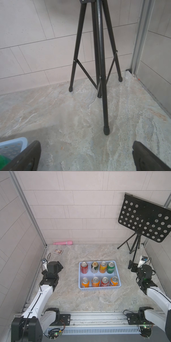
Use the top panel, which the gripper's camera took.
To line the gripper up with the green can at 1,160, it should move 0.157 m to the left and 0.098 m down.
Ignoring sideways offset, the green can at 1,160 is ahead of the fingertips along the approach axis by 0.040 m.
